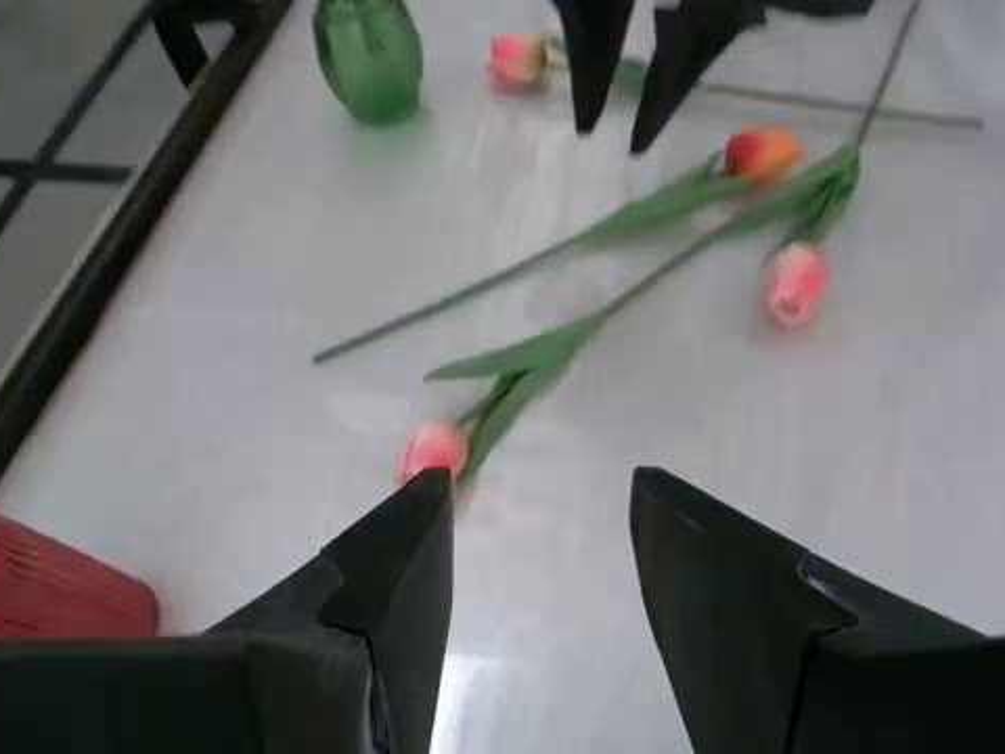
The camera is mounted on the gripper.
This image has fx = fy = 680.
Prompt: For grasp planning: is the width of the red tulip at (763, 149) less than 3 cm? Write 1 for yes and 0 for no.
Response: 0

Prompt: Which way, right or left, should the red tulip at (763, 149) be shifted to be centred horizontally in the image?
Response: Left.

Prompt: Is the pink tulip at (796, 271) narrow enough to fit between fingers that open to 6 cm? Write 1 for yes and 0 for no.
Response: 1

